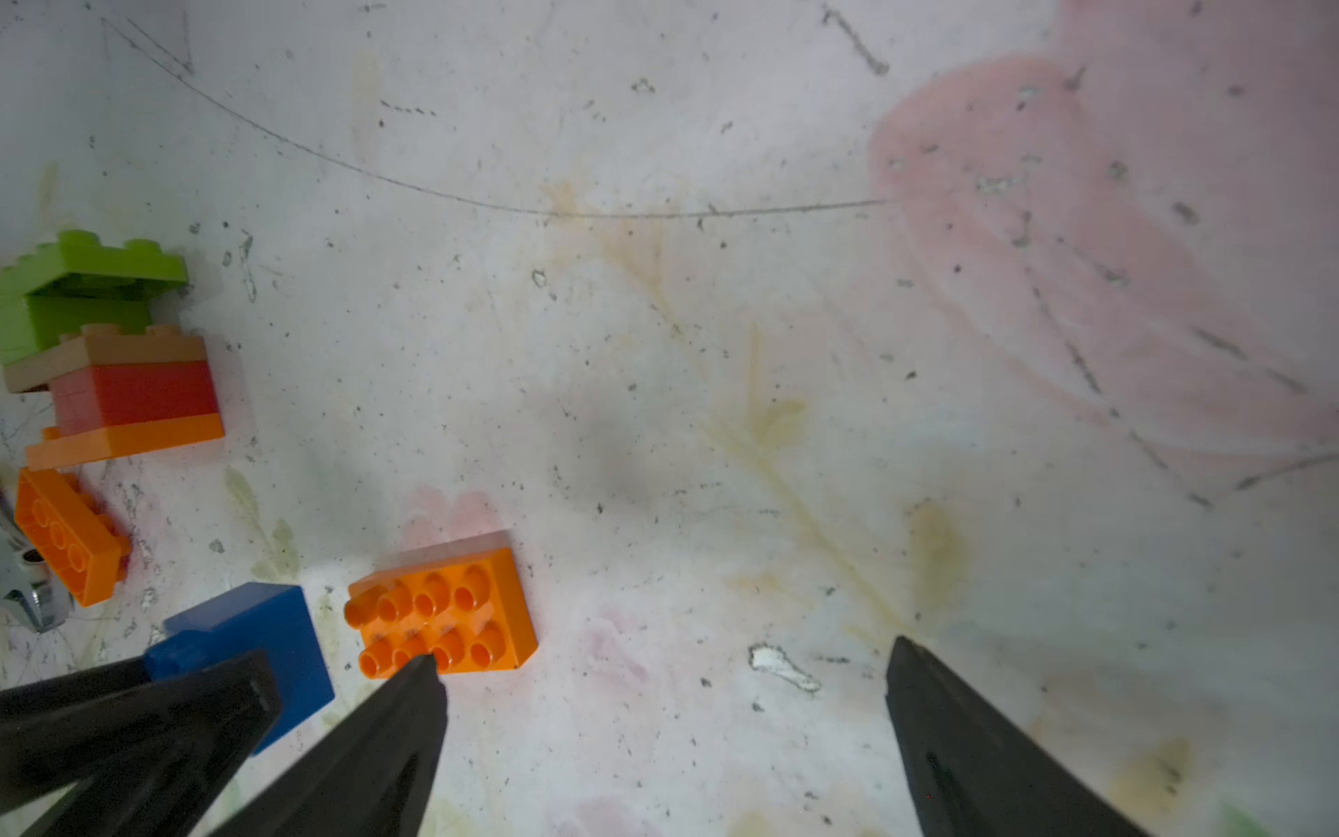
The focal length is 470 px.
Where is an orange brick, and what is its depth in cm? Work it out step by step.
Location: (443, 608)
Opposite edges: (425, 547), (449, 673)
Apparent size = √((449 − 425)² + (673 − 547)²) = 128 px
True size ≈ 3.8 cm
Depth = focal length × true size ÷ apparent size = 470 × 3.8 ÷ 128 = 14.0 cm
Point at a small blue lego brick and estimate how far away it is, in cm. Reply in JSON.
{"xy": [258, 614], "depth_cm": 11.8}
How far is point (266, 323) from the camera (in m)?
0.17
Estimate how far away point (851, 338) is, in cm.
10.4
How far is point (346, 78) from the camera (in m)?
0.14
